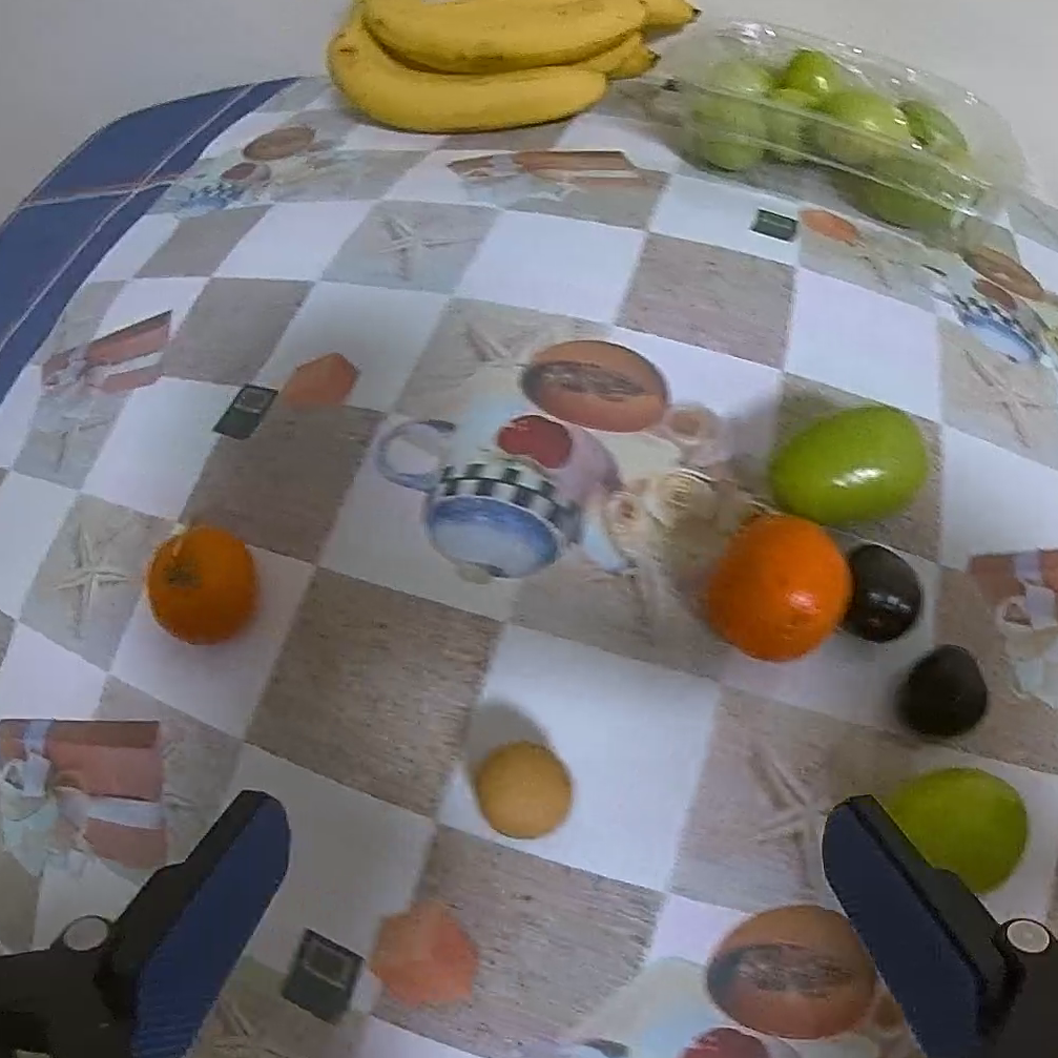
Question: If a robot wrongly reported which side of the small yellow fruit at [524, 789] the orange at [781, 585] is on, what did it report, right or left?
Answer: left

Question: In pixel coordinates with the origin at the top-left and y increasing downward, which has the smaller y value: the orange at [781, 585] or the small yellow fruit at [524, 789]?
Answer: the orange

Question: When adding a border on one side to centre the green fruit at [961, 818], which side gets the border, left or right?
Answer: right

Question: If the camera photo were rotated 360 degrees, which side of the green fruit at [961, 818] would the small yellow fruit at [524, 789] appear on: right or left?
Answer: left

Question: In a per-half count of items, which half's total, left or right, does the orange at [781, 585] not add to?
Answer: left

